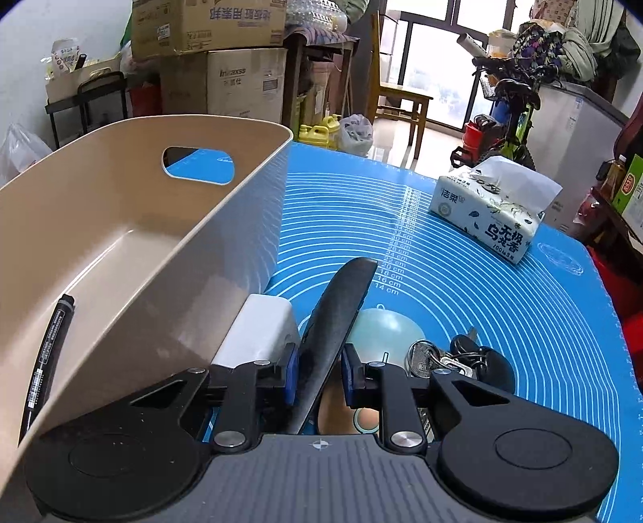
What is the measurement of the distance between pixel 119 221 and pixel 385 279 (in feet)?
0.903

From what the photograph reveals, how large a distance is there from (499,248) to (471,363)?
0.197m

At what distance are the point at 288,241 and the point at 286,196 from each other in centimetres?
8.8

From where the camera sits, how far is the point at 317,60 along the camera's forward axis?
1155mm

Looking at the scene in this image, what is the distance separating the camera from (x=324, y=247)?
288mm

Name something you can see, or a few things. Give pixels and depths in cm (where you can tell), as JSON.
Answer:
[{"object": "tissue pack", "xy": [492, 213], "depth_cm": 29.6}, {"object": "marker", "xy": [48, 354]}, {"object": "white charger block", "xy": [261, 328], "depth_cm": 15.7}, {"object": "blue mat", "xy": [502, 322], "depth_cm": 23.9}, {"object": "basket", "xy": [133, 209], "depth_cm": 26.3}]

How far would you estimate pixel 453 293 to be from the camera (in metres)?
0.260

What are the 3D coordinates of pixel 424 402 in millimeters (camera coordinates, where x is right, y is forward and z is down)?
(32, 85, 37)

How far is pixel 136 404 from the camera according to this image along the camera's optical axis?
0.236 ft

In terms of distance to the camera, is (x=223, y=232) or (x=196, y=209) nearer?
(x=223, y=232)

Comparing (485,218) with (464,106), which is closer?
(485,218)

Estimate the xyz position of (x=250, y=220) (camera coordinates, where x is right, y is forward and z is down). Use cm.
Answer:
(-3.5, 14.5, -3.1)

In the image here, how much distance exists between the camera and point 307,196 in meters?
0.352

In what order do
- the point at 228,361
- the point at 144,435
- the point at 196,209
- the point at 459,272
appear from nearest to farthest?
the point at 144,435
the point at 228,361
the point at 196,209
the point at 459,272

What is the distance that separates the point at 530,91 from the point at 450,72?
7.959 ft

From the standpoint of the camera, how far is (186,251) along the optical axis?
0.301 feet

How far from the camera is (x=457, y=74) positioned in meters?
2.146

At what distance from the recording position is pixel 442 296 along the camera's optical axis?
0.840ft
